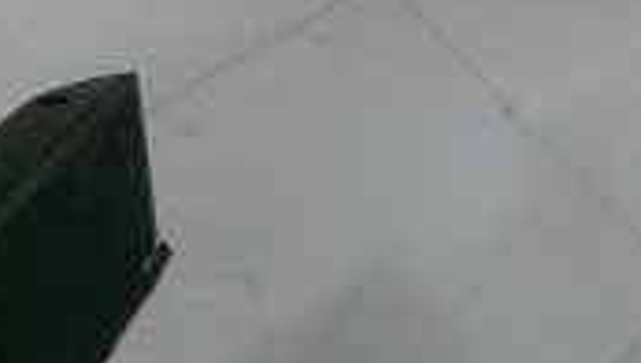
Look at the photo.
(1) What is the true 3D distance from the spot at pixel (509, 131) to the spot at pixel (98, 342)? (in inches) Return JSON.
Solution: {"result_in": 3.6}
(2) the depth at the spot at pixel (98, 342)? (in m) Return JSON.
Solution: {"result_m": 0.091}
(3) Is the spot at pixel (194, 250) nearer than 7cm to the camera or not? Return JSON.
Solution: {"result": false}
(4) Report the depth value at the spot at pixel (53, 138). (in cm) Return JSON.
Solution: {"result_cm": 8.6}
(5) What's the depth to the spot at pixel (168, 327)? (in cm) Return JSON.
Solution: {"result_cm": 13.9}
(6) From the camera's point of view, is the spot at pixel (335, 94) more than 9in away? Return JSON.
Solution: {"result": false}
